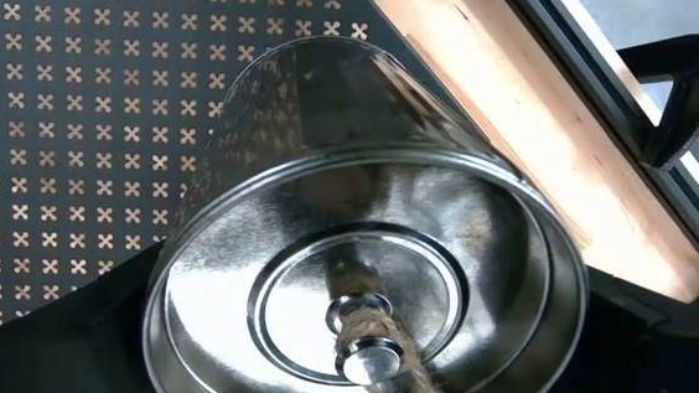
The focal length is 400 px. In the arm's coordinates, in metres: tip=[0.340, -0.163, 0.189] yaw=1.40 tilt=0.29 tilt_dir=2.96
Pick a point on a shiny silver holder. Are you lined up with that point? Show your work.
Shiny silver holder: pixel (353, 260)
Spot straight below the gripper: (348, 245)
Error right in the image ≈ -0.002 m
Error up in the image ≈ 0.004 m
Image right, in the arm's axes = (cos(yaw), sin(yaw)) = (cos(1.40), sin(1.40)) = (0.170, 0.985)
Image up, in the arm's axes = (-sin(yaw), cos(yaw)) = (-0.985, 0.170)
Move = error right × image right + error up × image up = -0.002 × (0.170, 0.985) + 0.004 × (-0.985, 0.170) = (-0.004, -0.001) m
New position = tip + move = (0.340, -0.163) + (-0.004, -0.001) = (0.336, -0.164) m
Length of the move = √((-0.004)² + (-0.001)²) = 0.004 m
Lined up (within 0.02 m)? 0.004 < 0.02, so yes
